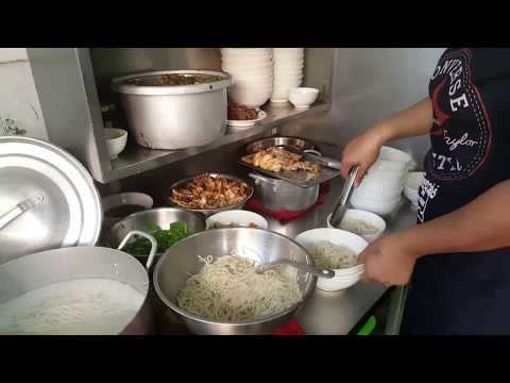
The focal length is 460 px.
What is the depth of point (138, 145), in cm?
123.6
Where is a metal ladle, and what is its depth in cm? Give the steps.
Location: (296, 266)
Edge pixels: (258, 264), (334, 272)
Size in pixels = sqrt((334 - 258)**2 + (272 - 264)**2) = 76 px
Actual size ~ 17.1 cm
Depth = focal length * actual size / size in pixels = 460 * 17.1 / 76 = 103.5 cm
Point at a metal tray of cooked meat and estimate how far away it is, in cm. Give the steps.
Location: (300, 173)
Edge pixels: (239, 162), (339, 175)
Size in pixels = sqrt((339 - 239)**2 + (175 - 162)**2) = 101 px
Actual size ~ 34.0 cm
Depth = focal length * actual size / size in pixels = 460 * 34.0 / 101 = 154.9 cm
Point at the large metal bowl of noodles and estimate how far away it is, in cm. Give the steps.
Location: (219, 247)
Edge pixels: (153, 281), (312, 264)
Size in pixels = sqrt((312 - 153)**2 + (281 - 264)**2) = 160 px
Actual size ~ 40.0 cm
Depth = focal length * actual size / size in pixels = 460 * 40.0 / 160 = 115.0 cm
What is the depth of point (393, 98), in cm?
182.0
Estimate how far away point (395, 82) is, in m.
1.79
